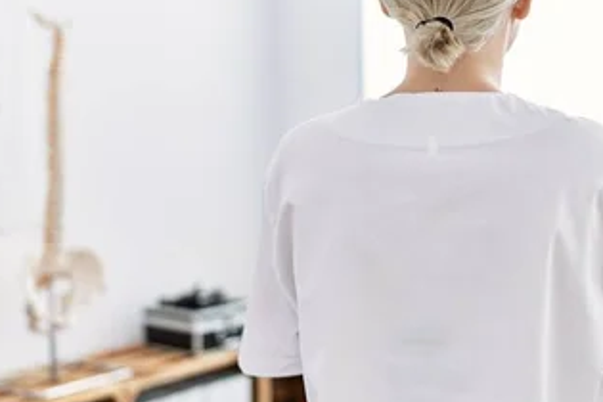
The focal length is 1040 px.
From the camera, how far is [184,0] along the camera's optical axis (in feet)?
10.5

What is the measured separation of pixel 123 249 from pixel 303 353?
6.38 feet

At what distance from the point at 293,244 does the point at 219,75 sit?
2242mm

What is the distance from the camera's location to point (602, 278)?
1.07m

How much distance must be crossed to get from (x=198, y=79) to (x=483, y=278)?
7.62ft

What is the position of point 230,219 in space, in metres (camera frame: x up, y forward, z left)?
(-0.06, 3.43, 0.23)

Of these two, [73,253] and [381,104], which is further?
[73,253]

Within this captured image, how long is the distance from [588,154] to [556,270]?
12 cm

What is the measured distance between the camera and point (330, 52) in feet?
11.2

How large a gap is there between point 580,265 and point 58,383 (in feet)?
6.05

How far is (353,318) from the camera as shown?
43.6 inches

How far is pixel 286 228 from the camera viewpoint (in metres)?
1.17

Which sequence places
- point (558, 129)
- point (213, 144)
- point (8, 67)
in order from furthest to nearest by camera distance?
point (213, 144) → point (8, 67) → point (558, 129)

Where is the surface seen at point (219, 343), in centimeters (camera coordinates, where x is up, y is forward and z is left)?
(-41, 299, 24)

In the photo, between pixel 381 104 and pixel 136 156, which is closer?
pixel 381 104

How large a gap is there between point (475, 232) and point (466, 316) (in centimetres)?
9

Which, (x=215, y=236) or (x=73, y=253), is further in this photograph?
(x=215, y=236)

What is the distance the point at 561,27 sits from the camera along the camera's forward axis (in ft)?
9.90

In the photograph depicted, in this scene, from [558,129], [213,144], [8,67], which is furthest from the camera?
[213,144]

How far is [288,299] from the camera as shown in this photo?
122 centimetres

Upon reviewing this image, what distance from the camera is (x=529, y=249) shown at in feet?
3.37

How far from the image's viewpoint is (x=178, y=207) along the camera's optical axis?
3.23 meters

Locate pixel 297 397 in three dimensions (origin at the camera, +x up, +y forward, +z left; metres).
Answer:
(-0.65, 3.48, 0.01)
